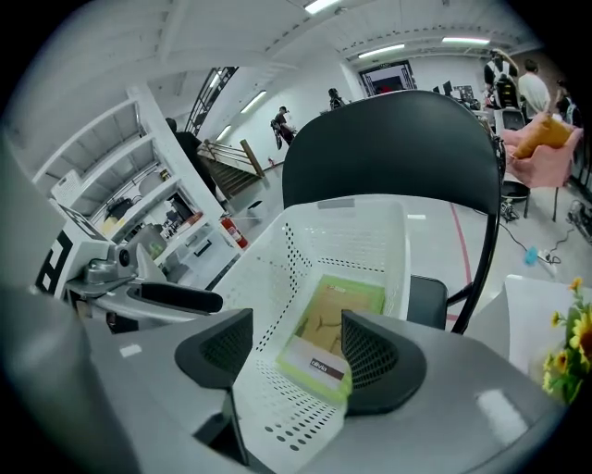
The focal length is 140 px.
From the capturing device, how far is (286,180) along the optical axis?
1.105 feet

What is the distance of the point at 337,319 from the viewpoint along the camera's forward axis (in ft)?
0.869

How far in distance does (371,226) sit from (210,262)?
4.165ft

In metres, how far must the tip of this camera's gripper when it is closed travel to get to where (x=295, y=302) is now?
0.283

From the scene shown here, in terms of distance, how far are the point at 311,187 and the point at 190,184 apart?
4.993ft

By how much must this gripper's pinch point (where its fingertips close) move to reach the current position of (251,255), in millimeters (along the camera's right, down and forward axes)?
(-83, -27, 160)

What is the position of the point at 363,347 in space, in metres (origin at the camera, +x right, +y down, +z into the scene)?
(0.038, 0.060, 0.064)

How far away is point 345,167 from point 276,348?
0.409 m

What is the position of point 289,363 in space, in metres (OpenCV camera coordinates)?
(-0.014, 0.247, 0.231)

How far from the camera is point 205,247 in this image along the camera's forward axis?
40.91 inches

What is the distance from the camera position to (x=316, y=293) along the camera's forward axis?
0.332 meters

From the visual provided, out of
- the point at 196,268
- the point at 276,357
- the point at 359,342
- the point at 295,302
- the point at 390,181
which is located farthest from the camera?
the point at 196,268

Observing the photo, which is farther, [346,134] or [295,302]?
[295,302]

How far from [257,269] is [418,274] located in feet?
1.272

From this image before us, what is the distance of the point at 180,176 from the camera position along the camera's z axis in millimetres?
868

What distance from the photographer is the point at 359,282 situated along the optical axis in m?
0.308

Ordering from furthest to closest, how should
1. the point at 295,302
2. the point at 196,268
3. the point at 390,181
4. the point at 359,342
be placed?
the point at 196,268 > the point at 295,302 > the point at 390,181 > the point at 359,342

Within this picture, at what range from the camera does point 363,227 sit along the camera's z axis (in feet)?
0.864

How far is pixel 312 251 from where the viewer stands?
0.400 m

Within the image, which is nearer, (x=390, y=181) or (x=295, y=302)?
(x=390, y=181)

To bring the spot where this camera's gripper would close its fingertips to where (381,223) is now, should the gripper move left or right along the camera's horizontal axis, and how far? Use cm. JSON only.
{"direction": "right", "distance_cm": 16.4}

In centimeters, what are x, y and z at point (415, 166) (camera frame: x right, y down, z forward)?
(18.6, -11.8, 16.3)

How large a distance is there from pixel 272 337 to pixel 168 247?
3.689ft

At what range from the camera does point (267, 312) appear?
29.6cm

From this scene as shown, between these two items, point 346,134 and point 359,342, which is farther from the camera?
point 346,134

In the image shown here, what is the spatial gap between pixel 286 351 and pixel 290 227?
0.941 ft

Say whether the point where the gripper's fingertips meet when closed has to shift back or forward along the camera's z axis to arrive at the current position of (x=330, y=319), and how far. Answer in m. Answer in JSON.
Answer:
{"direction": "forward", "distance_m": 0.164}
